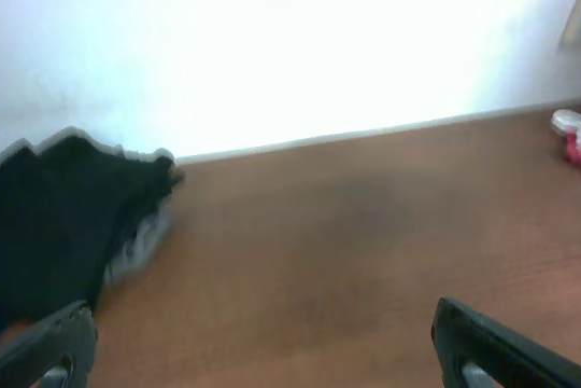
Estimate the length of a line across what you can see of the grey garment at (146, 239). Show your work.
Real span ~ 12.4 cm
Edge pixels: (111, 285), (168, 212)
Span in pixels = sqrt((168 - 111)**2 + (285 - 212)**2) = 93 px
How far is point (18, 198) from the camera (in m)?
0.405
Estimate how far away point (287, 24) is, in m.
0.571
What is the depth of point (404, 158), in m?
0.627
